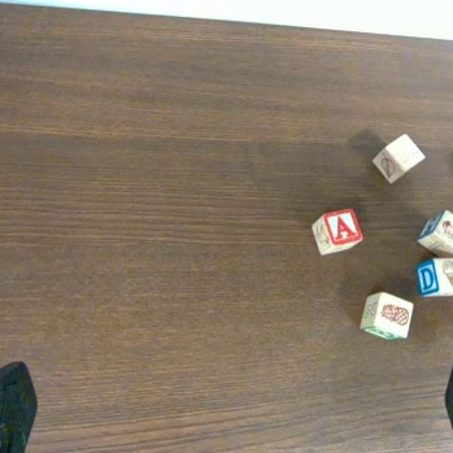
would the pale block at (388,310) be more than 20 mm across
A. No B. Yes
B.
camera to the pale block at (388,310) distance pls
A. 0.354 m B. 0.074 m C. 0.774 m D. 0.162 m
A.
